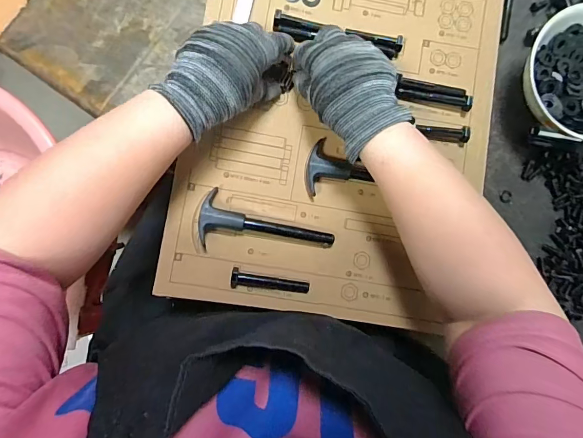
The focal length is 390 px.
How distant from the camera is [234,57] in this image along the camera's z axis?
0.304 m

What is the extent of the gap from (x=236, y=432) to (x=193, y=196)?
0.715 feet

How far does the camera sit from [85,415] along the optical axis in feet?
0.665

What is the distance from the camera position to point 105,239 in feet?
0.965

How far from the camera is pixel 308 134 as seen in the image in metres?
0.390

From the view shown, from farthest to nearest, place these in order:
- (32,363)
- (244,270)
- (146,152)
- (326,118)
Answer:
(244,270) > (326,118) > (146,152) > (32,363)

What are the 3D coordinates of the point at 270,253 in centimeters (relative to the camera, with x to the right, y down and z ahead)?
(-2.0, 3.4, 38.1)

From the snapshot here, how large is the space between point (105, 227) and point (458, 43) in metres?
0.388

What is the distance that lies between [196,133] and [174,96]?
32 mm

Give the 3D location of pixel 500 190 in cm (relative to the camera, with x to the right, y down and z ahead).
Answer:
(22.9, -3.1, 42.2)

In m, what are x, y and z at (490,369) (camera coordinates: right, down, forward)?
(0.130, 0.098, 0.254)

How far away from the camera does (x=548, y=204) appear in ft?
1.388

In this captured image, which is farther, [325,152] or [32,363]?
[325,152]

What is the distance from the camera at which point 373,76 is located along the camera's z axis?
0.317 meters

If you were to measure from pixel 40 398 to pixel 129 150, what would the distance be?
163mm

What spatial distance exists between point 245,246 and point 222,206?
4.5cm

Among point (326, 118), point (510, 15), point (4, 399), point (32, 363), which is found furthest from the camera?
point (510, 15)

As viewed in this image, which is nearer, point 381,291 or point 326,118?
point 326,118

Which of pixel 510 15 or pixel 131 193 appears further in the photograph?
pixel 510 15

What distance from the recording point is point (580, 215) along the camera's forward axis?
1.347 ft

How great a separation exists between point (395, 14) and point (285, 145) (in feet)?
0.607

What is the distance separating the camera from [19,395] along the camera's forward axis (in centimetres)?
20.4

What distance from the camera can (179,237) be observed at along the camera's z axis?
14.59 inches
